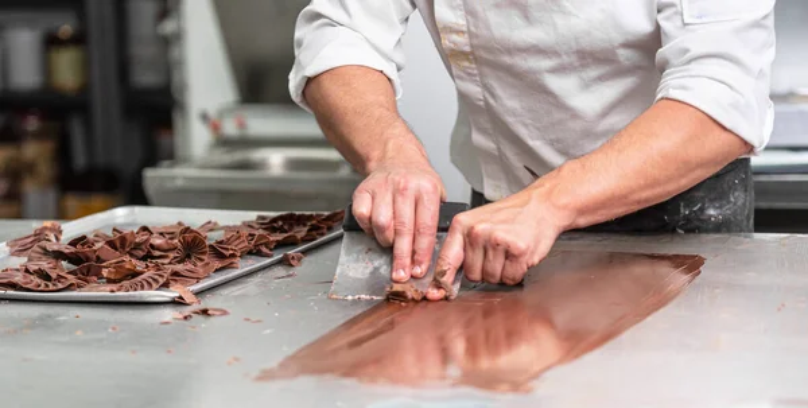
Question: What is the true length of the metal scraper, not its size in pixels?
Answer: 0.15 m

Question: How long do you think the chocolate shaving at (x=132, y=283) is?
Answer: 0.08 m

